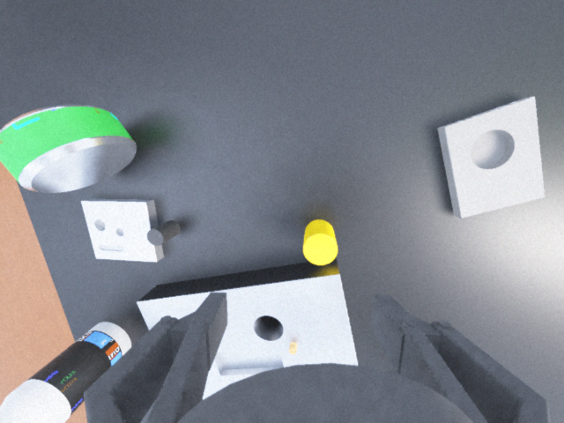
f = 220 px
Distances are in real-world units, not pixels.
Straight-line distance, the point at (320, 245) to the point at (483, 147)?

16 cm

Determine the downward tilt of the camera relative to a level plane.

73 deg

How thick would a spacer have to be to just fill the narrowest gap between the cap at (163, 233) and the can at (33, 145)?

7 cm

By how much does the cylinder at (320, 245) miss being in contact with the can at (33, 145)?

18 cm

